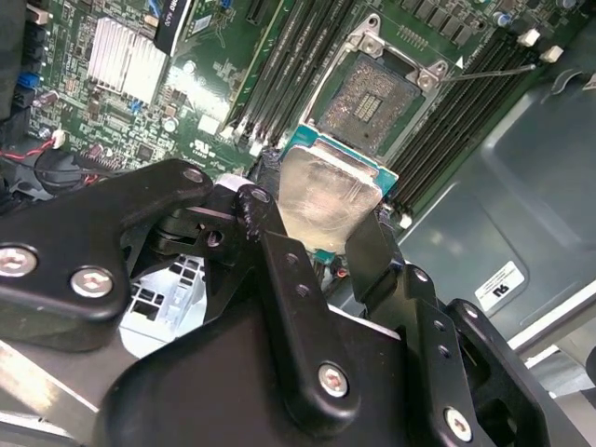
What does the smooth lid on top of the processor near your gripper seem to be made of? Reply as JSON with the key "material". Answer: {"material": "metal"}
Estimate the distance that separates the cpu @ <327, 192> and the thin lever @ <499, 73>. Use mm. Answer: approximately 182 mm
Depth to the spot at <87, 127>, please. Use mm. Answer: approximately 276 mm
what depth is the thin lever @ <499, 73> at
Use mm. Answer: approximately 245 mm
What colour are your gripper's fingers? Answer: The gripper's fingers are black.
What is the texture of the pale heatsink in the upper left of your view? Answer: It has a ridged texture made of rows of parallel fins.
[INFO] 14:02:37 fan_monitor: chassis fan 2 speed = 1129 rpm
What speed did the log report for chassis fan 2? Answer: The log reported a speed of 1129 rpm for chassis fan 2.
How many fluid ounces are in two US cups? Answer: 16 fluid ounces
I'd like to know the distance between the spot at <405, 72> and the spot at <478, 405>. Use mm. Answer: approximately 214 mm
